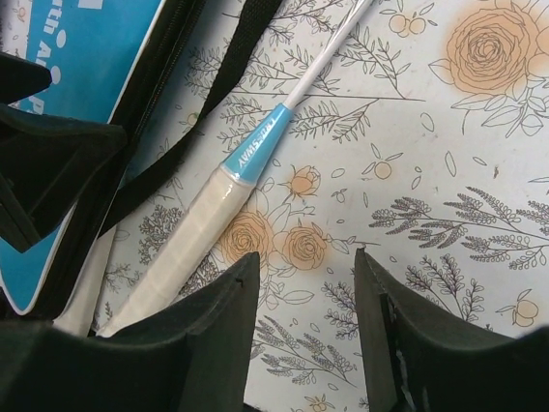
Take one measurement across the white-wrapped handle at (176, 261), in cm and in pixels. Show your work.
Physical span ≈ 2.5 cm
Opposite edges: (160, 249), (193, 273)
Apparent span = √((193 − 160)² + (273 − 249)²) = 41 px
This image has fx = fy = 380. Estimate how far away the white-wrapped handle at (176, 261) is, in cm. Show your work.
Distance = focal length × physical span / apparent span = 380 × 2.5 / 41 = 23.2 cm
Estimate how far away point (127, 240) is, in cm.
28.3
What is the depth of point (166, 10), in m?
0.214
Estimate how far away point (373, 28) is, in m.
0.203
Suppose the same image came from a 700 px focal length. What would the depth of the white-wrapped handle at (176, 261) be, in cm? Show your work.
Distance = focal length × physical span / apparent span = 700 × 2.5 / 41 = 42.7 cm
